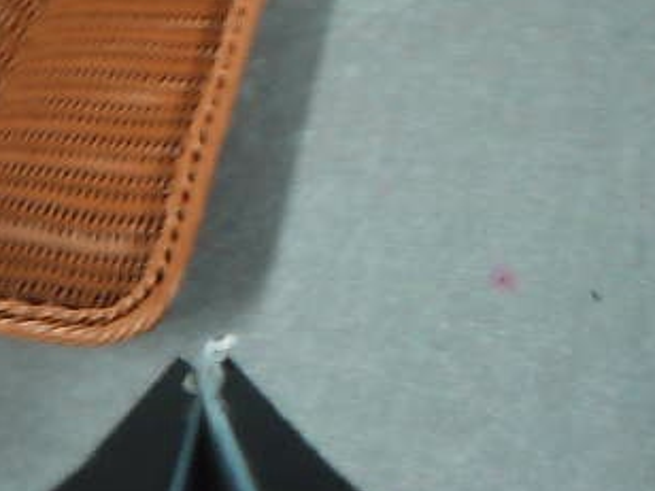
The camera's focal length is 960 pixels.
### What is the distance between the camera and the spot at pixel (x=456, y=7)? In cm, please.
50.4 centimetres

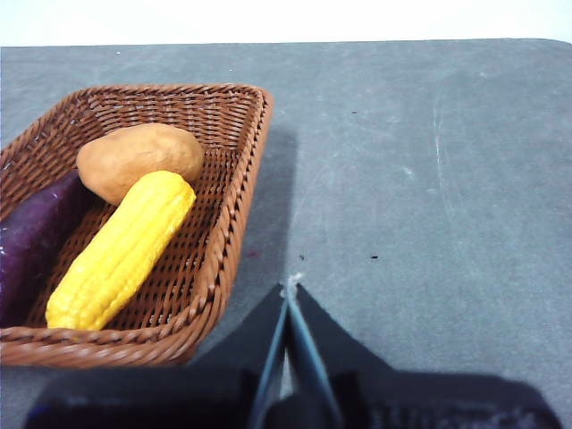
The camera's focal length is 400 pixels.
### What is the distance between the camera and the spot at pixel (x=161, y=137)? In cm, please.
30.0 centimetres

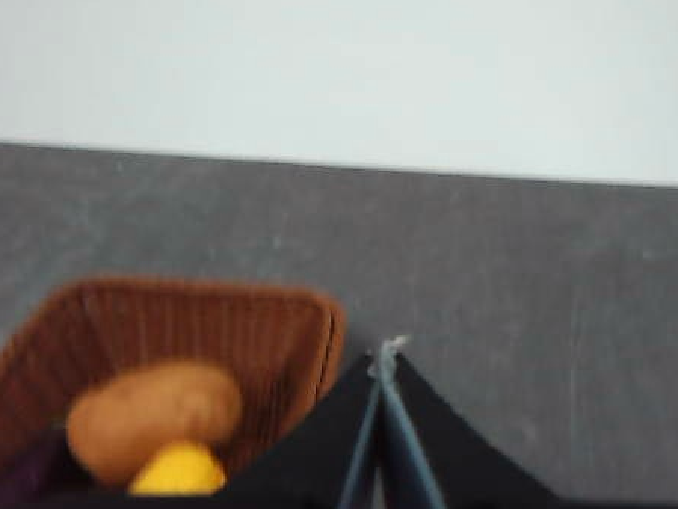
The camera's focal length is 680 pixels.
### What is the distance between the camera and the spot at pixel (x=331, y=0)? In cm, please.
70.1 centimetres

